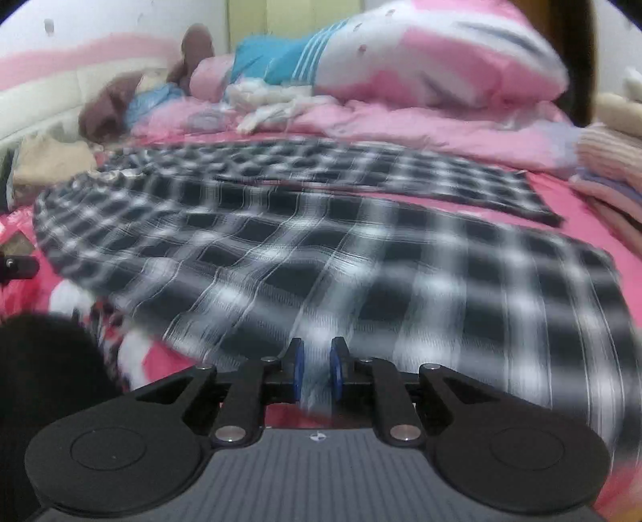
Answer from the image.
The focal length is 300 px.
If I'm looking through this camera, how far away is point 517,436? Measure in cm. around 4.8 cm
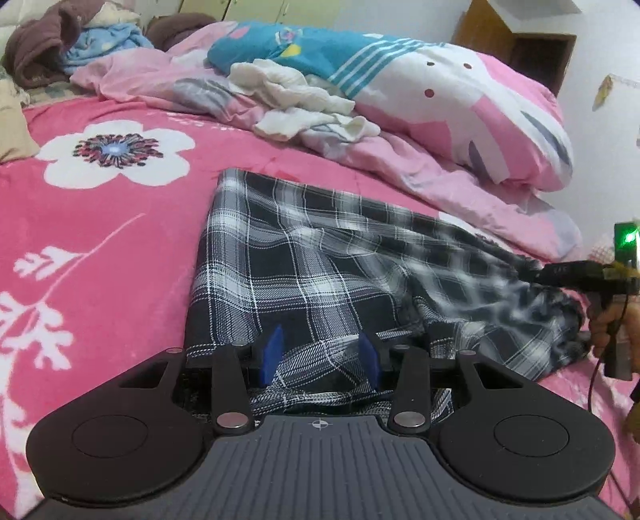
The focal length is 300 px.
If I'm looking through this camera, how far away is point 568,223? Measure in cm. around 66.8 cm
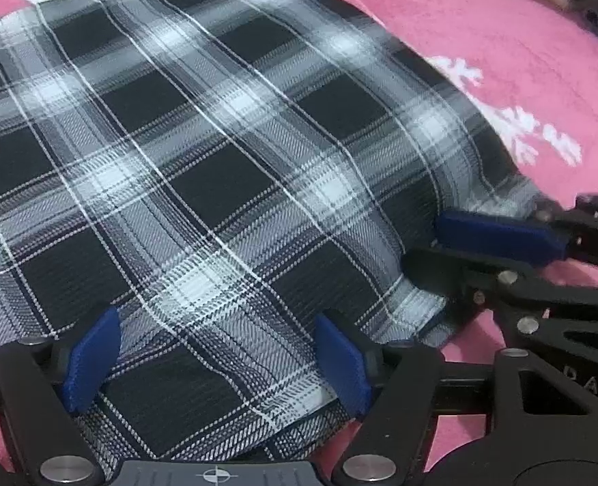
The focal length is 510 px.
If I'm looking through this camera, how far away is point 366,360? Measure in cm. around 10.0 cm
